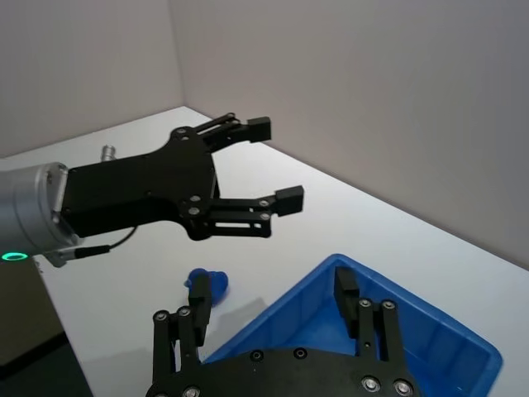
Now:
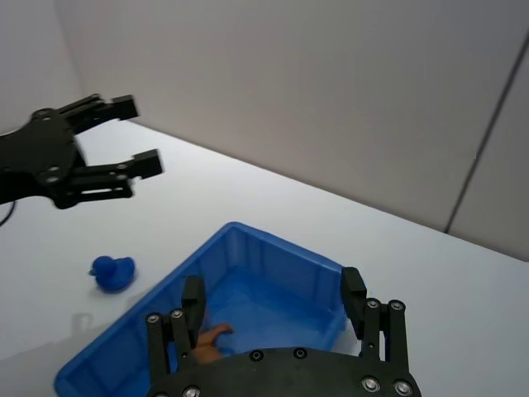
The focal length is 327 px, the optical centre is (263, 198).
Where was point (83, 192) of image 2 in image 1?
[217, 224]
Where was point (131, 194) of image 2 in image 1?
[269, 234]
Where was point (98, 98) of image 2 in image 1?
[234, 118]
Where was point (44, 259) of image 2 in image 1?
[141, 259]
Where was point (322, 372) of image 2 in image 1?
on the gripper
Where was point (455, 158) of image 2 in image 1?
out of view
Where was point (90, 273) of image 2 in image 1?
[185, 284]
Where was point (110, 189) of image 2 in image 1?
[247, 225]
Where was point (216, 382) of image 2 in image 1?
on the gripper
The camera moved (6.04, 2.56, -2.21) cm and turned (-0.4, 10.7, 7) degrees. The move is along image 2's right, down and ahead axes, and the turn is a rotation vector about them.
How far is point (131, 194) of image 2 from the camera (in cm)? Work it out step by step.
In image 1: (269, 234)
Lens distortion: small
Without the rotation = (269, 234) rotated by (0.4, -10.7, -7) degrees = (212, 235)
Disparity in x = 212 - 131 = 81 px
Pixels from centre = 212 - 263 = -51 px
Depth = (focal length · move right - pixels from centre · move ahead) / disparity = (327 · 6.04 - (-51) · (-2.21)) / 81 = (1975.08 - 112.71) / 81 = 1862.37 / 81 = 23.0 cm
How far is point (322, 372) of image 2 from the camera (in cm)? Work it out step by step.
In image 1: it moves with the camera, so can't triangulate
Estimated depth ≈ 10.5 cm
